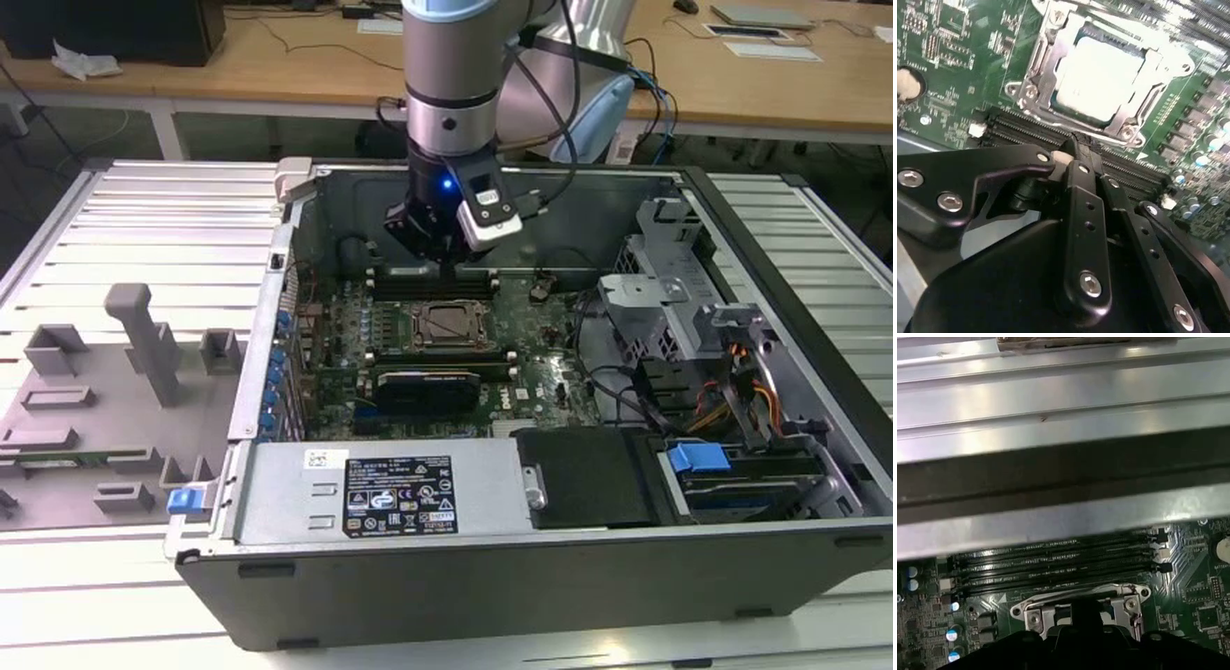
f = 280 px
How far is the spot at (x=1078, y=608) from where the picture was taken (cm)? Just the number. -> 13.7
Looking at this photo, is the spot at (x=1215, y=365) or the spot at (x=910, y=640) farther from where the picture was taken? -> spot at (x=1215, y=365)
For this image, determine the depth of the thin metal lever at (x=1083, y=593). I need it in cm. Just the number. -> 19.6
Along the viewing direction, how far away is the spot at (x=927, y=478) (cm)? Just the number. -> 5.3
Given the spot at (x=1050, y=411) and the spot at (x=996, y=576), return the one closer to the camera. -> spot at (x=996, y=576)
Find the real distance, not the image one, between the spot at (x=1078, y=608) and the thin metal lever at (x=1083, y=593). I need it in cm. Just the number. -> 6.1
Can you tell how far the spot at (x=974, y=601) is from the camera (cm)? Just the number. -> 19.7
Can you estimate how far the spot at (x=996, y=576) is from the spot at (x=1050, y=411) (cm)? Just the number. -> 13.8
